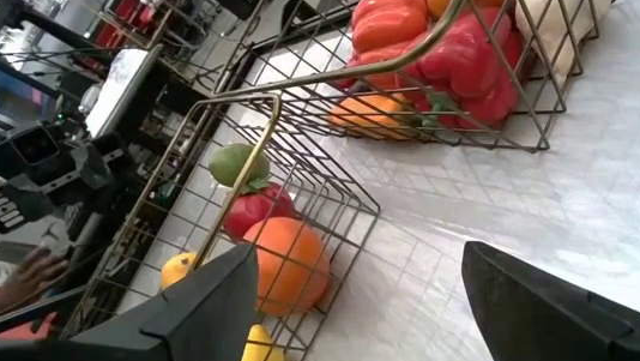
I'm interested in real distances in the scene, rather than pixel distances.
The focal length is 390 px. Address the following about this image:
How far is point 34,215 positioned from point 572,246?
23.01 inches

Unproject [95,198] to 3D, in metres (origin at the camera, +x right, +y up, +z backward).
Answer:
(-0.377, -0.030, -0.661)

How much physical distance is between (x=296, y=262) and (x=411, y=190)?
10.2cm

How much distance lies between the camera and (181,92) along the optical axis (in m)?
1.204

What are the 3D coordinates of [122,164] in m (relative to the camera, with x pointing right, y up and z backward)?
(-0.301, 0.024, -0.605)

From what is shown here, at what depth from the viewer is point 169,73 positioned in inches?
46.05

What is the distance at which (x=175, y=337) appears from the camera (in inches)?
2.42

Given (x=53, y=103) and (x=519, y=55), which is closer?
(x=519, y=55)

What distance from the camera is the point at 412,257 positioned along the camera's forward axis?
0.263m

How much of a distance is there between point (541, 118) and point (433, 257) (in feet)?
0.359

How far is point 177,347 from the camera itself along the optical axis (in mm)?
62

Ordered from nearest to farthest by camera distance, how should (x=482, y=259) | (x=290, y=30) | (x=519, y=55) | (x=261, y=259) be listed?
(x=482, y=259) < (x=519, y=55) < (x=261, y=259) < (x=290, y=30)

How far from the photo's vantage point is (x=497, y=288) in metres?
0.087

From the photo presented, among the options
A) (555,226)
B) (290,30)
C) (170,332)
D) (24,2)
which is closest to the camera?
(170,332)

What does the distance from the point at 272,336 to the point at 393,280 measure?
133 mm

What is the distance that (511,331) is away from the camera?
0.268 feet

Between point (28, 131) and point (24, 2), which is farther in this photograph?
point (24, 2)

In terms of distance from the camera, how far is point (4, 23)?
1.276m

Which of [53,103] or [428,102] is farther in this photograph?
[53,103]

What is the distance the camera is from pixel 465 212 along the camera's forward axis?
248mm

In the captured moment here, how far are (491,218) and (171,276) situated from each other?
269 millimetres

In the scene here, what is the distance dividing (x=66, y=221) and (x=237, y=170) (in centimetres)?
96.1

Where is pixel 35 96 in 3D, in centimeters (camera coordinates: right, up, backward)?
(-73.0, 21.5, -102.0)
